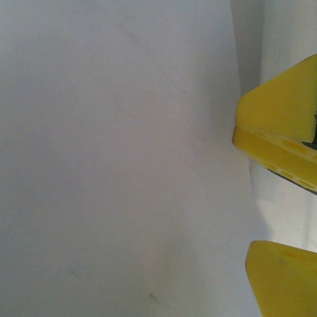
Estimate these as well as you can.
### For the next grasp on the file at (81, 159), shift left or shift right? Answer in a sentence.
For the file at (81, 159), it's left.

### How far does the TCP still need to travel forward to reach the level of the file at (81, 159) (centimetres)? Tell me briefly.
The file at (81, 159): 2.5 cm.

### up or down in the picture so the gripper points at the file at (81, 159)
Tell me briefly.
Up, in its own frame.

